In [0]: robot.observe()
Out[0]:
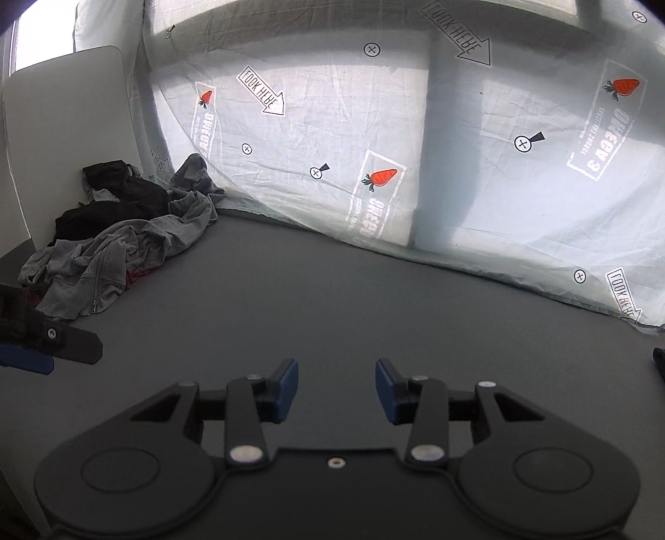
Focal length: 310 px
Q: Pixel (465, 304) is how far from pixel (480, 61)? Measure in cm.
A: Approx. 40.1cm
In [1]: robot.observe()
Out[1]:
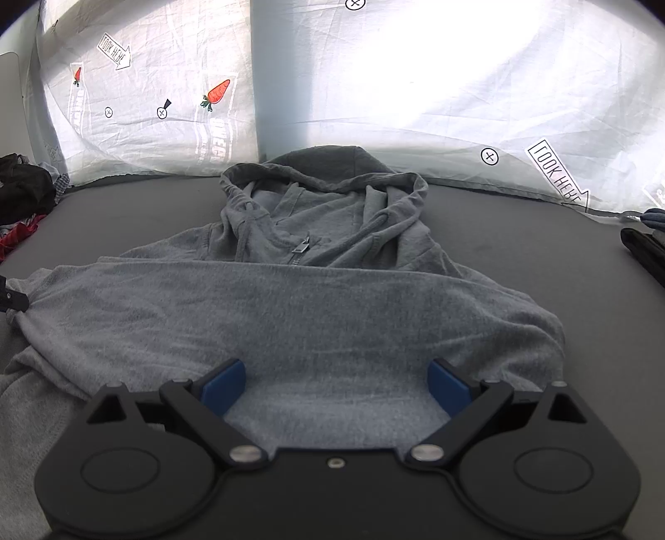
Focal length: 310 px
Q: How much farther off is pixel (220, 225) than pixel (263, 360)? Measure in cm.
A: Approx. 13.2cm
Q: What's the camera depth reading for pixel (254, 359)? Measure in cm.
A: Approx. 13.7cm
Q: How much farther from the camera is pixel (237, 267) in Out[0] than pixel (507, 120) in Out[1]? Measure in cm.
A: 19.4cm
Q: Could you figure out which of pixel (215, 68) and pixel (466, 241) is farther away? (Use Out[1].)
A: Pixel (215, 68)
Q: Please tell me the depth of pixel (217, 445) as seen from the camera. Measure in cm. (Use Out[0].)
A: Approx. 26.5cm
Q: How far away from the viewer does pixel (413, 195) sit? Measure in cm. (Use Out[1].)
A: Approx. 28.8cm
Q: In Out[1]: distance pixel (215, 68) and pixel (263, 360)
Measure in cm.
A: Approx. 48.5cm
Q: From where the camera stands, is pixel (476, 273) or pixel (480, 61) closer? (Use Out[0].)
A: Pixel (480, 61)
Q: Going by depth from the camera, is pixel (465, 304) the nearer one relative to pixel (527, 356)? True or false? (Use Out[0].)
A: False
